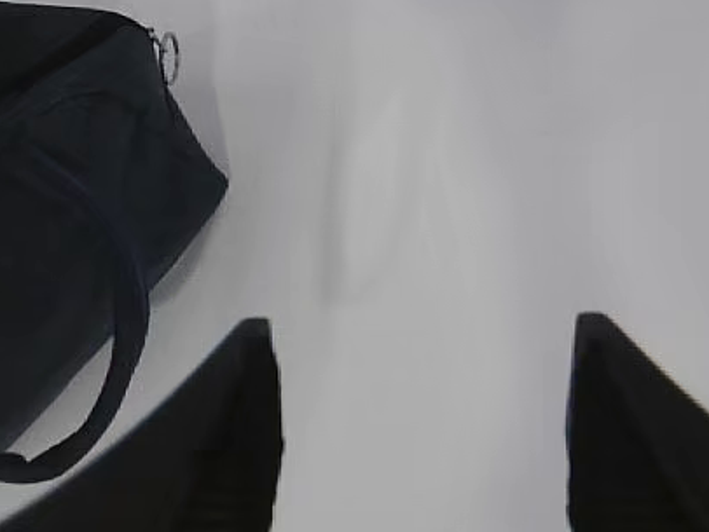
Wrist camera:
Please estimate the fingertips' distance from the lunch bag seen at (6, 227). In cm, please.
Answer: About 30.0cm
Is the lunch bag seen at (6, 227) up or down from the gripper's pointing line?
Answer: Down
